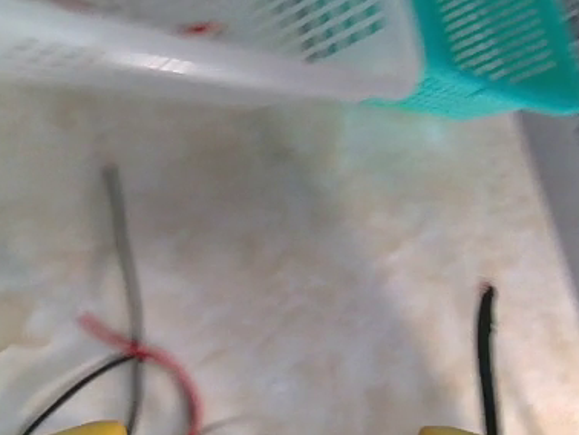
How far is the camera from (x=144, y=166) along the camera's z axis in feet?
1.064

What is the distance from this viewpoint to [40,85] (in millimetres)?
297

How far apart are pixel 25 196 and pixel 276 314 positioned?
15.6 centimetres

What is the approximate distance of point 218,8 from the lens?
1.283 feet

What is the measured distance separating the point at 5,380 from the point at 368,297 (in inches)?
9.66

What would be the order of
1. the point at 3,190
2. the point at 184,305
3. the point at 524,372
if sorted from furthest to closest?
1. the point at 524,372
2. the point at 184,305
3. the point at 3,190

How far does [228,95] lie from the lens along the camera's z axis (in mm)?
362

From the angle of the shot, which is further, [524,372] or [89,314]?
[524,372]

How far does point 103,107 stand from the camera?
1.043 ft

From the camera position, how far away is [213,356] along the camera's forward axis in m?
0.318

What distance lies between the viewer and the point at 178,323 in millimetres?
309

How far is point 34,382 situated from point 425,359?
0.930ft

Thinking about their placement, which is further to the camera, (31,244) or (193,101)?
(193,101)

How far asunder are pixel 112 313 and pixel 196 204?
0.083 metres

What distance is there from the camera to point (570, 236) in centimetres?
71.9

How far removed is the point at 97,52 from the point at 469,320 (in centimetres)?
39.0

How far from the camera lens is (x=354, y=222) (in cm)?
43.3

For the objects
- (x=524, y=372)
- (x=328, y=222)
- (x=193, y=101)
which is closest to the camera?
(x=193, y=101)

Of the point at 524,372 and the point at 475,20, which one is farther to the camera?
the point at 475,20

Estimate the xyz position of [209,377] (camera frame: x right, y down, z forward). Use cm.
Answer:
(-4.2, 8.4, 31.1)

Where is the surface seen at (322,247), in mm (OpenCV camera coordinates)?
(22, 20, 402)

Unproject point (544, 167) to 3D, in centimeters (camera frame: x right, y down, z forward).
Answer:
(30.7, -6.0, 73.7)

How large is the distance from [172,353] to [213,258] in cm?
6.1
